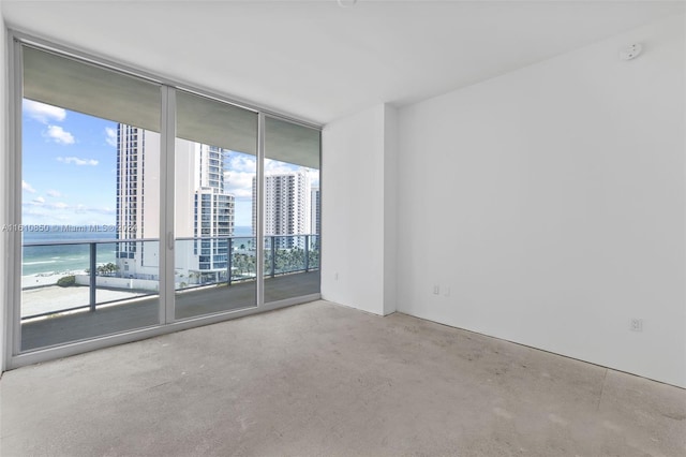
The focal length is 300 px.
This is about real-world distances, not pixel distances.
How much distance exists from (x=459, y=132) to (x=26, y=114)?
162 inches

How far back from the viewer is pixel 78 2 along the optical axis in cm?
208

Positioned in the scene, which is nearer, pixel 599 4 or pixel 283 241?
pixel 599 4

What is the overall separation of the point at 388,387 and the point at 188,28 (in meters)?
3.13

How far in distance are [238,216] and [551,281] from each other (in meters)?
3.77

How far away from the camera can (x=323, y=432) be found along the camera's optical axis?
1679mm

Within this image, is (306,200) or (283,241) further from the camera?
(283,241)

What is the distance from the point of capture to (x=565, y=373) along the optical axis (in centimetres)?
235

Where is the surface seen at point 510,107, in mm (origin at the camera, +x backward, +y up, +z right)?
(-3004, 1216, 1692)

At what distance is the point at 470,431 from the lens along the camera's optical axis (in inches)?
66.4

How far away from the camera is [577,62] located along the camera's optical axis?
2.60 meters

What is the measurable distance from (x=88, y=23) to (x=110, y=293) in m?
3.01

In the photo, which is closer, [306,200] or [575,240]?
[575,240]

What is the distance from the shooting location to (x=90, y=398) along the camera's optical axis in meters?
1.99

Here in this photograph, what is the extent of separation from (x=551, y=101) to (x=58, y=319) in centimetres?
565

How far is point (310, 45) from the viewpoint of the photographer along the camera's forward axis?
8.36 feet

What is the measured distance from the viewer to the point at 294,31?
2.37m

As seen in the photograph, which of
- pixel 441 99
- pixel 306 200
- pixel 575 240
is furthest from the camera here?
pixel 306 200

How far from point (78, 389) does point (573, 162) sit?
4285 mm

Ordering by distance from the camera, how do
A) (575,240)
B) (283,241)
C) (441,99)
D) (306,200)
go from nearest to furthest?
1. (575,240)
2. (441,99)
3. (306,200)
4. (283,241)

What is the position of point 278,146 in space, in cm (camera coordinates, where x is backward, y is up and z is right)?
(-492, 135, -107)

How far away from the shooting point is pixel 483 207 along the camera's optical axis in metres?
3.21

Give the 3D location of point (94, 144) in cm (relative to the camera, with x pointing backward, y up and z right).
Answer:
(-298, 84, -249)
